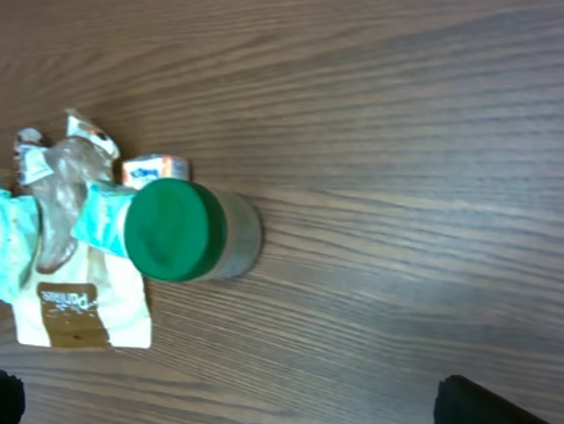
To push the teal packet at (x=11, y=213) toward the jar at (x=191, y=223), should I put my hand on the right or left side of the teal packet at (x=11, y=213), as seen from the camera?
Left.
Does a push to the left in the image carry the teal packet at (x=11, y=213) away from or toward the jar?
Away from.
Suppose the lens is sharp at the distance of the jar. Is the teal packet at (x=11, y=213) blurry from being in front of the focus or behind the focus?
Behind the focus.
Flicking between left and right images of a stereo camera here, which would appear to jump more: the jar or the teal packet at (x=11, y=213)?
The jar.
